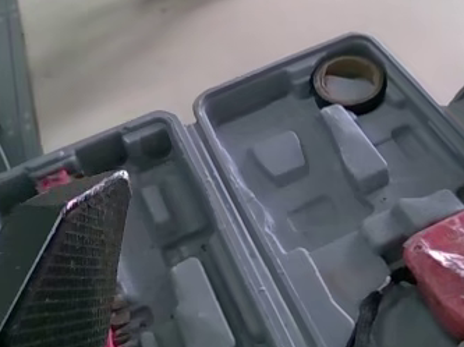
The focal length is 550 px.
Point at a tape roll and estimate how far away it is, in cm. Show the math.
Position in the image: (351, 81)
Edge pixels: (311, 85), (386, 85)
Apparent size = 386 - 311 = 75 px
Physical size ~ 4.3 cm
Depth = focal length * physical size / apparent size = 550 * 4.3 / 75 = 31.5 cm
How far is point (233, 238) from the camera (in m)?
0.258
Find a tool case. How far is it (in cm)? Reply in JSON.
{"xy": [271, 218], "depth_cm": 27.8}
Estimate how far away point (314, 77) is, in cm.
32.2
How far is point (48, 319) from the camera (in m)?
0.066
